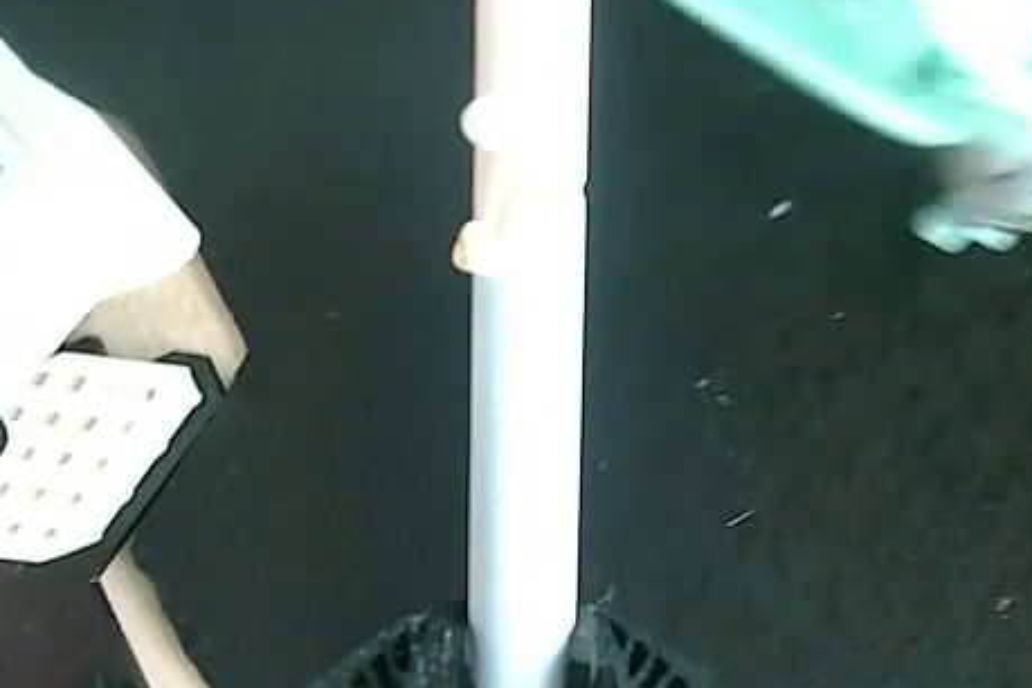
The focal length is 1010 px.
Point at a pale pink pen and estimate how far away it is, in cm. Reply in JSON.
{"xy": [529, 336], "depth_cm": 12.7}
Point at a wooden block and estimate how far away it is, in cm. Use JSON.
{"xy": [41, 428], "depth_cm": 26.4}
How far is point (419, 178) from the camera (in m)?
0.281
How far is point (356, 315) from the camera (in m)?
0.281
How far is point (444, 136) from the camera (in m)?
0.281
